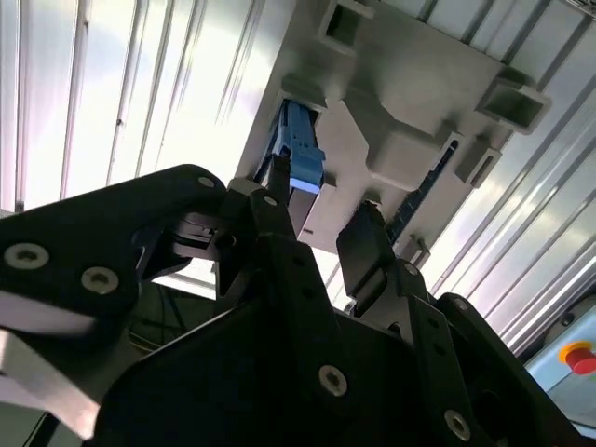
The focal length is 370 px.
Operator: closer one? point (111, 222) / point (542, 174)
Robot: Checking point (111, 222) against point (542, 174), the one with less depth is point (111, 222).
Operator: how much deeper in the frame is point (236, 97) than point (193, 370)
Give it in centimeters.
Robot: The offset in depth of point (236, 97) relative to point (193, 370) is 24.9 centimetres.
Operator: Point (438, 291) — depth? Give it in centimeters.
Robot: Seen from the camera, point (438, 291) lies at a depth of 42.3 centimetres.
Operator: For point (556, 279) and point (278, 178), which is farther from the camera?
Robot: From the camera's viewpoint, the farther of point (556, 279) and point (278, 178) is point (556, 279).
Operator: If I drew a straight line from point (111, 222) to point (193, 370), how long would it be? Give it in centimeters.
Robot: Point (111, 222) and point (193, 370) are 3.6 centimetres apart.
